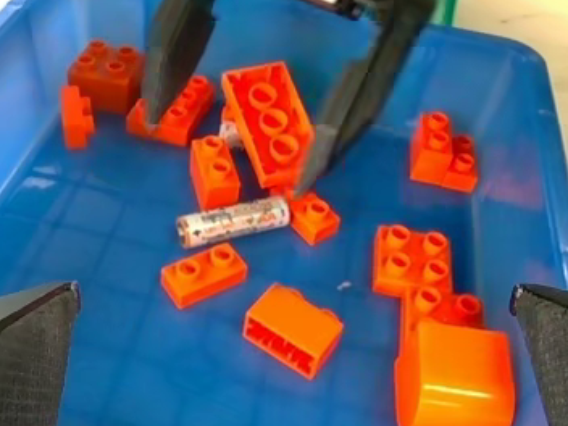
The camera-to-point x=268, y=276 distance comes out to 25.7 centimeters.
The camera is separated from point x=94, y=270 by 24.9 centimeters.
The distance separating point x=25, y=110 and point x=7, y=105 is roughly 1.7 centimeters.
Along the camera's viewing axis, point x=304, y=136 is 28.3 centimeters out.
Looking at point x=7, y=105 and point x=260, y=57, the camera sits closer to point x=7, y=105.
